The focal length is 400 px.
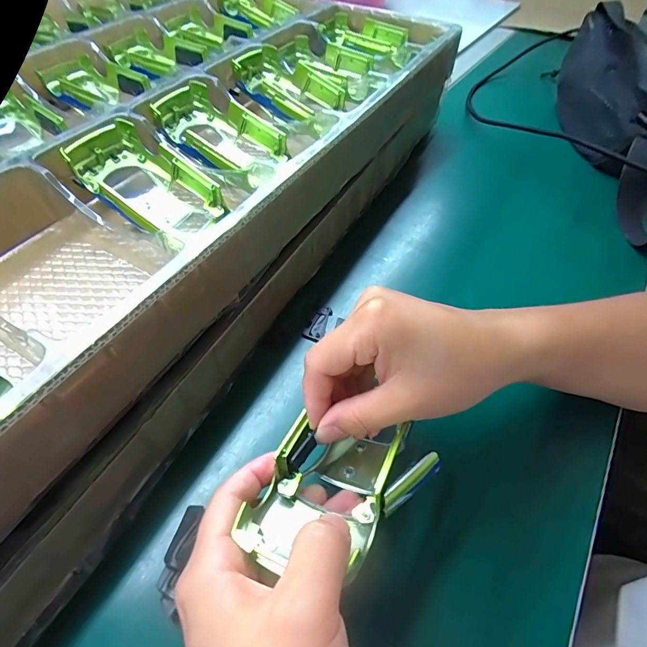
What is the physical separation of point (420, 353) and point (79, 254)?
228 mm

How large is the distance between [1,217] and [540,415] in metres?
0.364

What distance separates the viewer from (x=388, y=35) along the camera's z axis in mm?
441

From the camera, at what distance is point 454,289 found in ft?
1.640

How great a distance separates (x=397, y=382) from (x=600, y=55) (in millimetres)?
577

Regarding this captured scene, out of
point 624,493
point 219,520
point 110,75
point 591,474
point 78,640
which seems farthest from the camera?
point 624,493

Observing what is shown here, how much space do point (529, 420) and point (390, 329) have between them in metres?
0.144

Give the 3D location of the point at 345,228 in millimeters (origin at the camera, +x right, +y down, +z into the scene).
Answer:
(20, -85, 358)

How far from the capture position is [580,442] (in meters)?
0.254

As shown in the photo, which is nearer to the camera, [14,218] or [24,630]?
[24,630]

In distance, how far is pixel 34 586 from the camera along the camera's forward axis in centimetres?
17.2

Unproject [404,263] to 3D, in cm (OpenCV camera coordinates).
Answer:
(7.4, -5.5, 36.7)

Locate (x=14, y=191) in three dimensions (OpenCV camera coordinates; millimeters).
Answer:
(-193, -83, 247)

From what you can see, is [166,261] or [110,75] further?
[110,75]

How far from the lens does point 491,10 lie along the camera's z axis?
93.2 cm

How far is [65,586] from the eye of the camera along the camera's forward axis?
0.188 meters

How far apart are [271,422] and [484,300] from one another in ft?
1.126

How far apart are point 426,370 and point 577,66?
0.570 meters

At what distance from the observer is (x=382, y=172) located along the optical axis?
0.390 metres

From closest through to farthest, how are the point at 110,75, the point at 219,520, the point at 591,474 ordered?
the point at 219,520 < the point at 591,474 < the point at 110,75

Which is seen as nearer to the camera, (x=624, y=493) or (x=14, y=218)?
(x=14, y=218)

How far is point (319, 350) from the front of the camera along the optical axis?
0.190 metres

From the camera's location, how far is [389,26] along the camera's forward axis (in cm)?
43.9
